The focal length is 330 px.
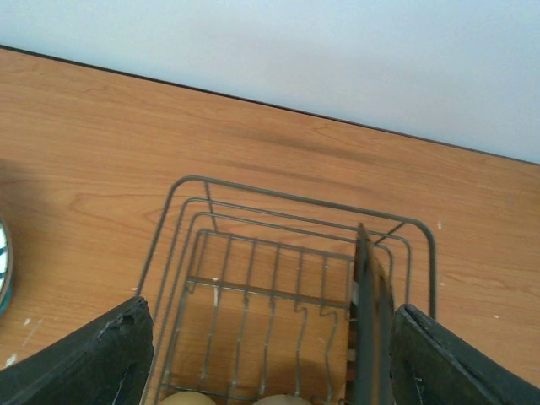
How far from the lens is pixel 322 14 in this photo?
34.5 centimetres

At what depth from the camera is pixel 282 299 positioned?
0.39m

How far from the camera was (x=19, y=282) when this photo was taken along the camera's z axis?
36.6cm

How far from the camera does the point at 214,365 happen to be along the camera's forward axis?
360 mm

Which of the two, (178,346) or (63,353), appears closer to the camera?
(63,353)

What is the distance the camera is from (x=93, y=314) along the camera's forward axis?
1.193 feet

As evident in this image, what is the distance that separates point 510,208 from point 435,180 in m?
0.12

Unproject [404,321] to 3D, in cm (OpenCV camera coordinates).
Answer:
(3.4, 3.0, 8.3)

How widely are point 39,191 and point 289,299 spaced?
33.5 centimetres

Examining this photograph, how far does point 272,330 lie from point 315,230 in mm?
134

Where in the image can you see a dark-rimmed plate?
(371, 337)

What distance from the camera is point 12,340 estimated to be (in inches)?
13.62

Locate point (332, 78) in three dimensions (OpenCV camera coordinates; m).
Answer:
(0.082, -0.158, 0.427)

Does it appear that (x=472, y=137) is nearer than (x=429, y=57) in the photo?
No

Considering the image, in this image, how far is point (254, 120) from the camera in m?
0.47

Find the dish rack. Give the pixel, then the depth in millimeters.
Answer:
[295,199], 354 millimeters

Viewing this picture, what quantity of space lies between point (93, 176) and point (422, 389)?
1.430ft

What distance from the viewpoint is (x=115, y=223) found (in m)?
0.40
